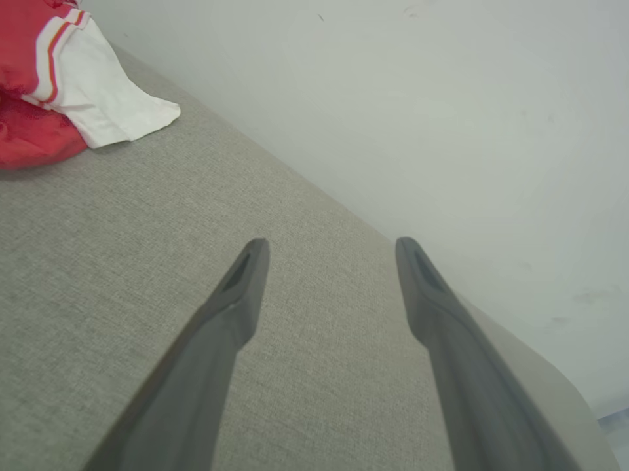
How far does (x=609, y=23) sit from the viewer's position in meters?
0.433

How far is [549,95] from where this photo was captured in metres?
0.503

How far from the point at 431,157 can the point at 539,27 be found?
26.5 centimetres

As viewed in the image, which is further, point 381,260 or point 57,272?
point 381,260

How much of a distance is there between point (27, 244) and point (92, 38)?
23.2cm

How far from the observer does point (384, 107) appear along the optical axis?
0.565 metres

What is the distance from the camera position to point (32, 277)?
0.185 m

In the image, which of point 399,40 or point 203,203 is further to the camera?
point 399,40

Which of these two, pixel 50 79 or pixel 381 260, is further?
pixel 381 260

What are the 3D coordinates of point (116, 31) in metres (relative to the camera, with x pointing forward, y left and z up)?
(0.580, 0.357, 0.369)

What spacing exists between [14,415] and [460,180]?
65.8 centimetres

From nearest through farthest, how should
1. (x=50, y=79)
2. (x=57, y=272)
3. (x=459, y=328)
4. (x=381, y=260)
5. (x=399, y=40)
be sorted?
(x=459, y=328) → (x=57, y=272) → (x=50, y=79) → (x=381, y=260) → (x=399, y=40)

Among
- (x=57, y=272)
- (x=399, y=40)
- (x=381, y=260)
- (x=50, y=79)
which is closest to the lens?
(x=57, y=272)

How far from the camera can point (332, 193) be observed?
0.674m

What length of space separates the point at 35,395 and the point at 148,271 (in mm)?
87

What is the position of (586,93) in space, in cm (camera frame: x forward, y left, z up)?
(49.0, -46.5, 24.4)

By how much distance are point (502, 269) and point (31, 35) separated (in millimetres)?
833

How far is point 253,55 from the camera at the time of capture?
0.560 meters

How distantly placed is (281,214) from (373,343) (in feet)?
0.539

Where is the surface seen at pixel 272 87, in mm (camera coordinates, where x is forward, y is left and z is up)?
(583, 78, 270)

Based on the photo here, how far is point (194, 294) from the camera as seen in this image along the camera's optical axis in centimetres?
23.2

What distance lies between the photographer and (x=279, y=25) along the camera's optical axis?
1.726 feet

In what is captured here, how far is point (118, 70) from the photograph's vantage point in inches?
13.06
